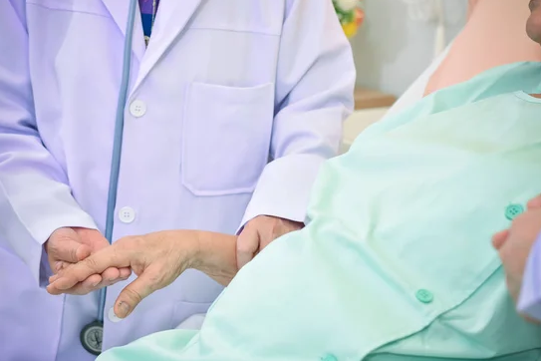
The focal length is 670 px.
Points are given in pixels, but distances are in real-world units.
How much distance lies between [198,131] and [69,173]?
0.25 metres

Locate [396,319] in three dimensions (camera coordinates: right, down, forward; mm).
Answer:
(167, 185, 891)

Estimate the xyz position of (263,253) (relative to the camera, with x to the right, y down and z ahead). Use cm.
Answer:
(-1, 11, 103)

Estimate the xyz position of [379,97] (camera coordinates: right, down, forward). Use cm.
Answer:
(35, -27, 212)

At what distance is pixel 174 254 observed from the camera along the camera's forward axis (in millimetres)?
1070

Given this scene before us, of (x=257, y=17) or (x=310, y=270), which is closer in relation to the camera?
(x=310, y=270)

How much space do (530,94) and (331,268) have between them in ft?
1.56

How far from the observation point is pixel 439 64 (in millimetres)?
1619

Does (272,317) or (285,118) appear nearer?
(272,317)

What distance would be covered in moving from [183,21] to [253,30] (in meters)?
0.14

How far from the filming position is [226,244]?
1.14 metres

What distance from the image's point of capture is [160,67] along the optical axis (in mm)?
1176

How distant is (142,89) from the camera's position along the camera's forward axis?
3.84 ft

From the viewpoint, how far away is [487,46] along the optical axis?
1453 millimetres

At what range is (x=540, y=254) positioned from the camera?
1.97ft

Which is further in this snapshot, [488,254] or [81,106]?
[81,106]

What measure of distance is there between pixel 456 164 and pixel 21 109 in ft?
2.54

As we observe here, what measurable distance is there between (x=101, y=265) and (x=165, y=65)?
38 cm

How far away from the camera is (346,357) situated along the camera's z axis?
876 millimetres

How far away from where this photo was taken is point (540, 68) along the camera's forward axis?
1181 millimetres

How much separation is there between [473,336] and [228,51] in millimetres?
656
